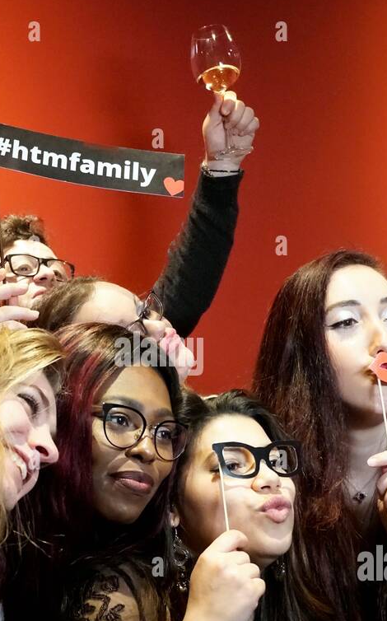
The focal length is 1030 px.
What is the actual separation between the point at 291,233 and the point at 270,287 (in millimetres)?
193

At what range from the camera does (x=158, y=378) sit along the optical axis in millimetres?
1842

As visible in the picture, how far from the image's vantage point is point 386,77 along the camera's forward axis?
3571mm

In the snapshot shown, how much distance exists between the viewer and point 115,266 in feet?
10.6

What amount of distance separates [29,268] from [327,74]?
1406mm

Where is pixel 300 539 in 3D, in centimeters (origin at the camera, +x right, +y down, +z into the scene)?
(21, 44, 198)

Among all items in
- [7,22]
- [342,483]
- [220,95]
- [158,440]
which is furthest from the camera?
[7,22]

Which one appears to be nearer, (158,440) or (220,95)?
(158,440)

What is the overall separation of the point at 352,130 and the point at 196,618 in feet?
7.66

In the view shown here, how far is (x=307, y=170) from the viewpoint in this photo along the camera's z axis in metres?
3.45

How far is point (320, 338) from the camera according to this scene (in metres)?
2.16

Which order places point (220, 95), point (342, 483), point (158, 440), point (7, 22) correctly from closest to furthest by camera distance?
point (158, 440) → point (342, 483) → point (220, 95) → point (7, 22)

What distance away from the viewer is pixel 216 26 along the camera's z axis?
7.99 feet

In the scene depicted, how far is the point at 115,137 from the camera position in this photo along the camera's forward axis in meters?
3.27

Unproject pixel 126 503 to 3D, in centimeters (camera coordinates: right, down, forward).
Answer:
(-11, 33, 173)

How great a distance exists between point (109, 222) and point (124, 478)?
5.29ft

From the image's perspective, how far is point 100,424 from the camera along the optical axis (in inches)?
68.9

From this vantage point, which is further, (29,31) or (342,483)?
(29,31)

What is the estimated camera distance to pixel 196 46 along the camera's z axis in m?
2.46

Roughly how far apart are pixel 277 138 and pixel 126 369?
181cm

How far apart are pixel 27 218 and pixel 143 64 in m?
0.81

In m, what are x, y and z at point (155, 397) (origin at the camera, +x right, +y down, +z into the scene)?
(-0.07, 0.15, 1.80)

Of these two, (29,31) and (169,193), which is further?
(29,31)
